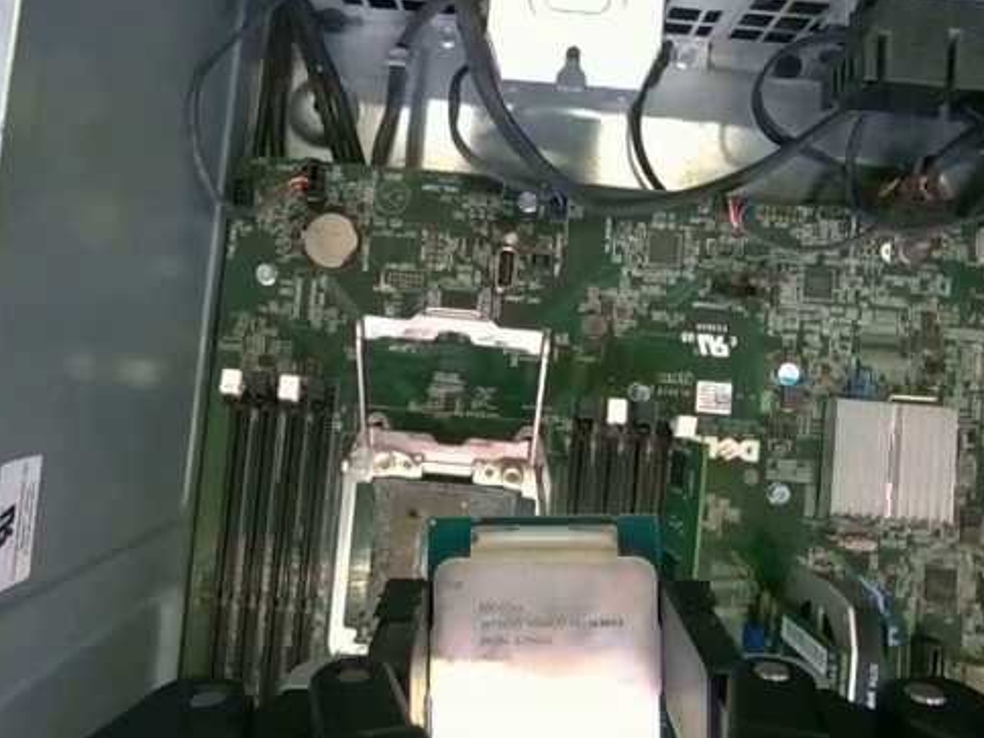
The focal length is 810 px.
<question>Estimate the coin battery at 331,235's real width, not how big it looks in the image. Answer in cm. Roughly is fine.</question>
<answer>2 cm</answer>
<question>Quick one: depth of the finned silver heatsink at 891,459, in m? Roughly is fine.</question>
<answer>0.28 m</answer>
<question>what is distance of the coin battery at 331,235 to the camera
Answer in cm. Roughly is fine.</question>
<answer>30 cm</answer>
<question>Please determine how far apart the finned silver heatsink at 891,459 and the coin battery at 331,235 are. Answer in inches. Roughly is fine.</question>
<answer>8 in</answer>
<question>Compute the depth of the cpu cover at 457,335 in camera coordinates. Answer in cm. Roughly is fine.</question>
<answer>30 cm</answer>
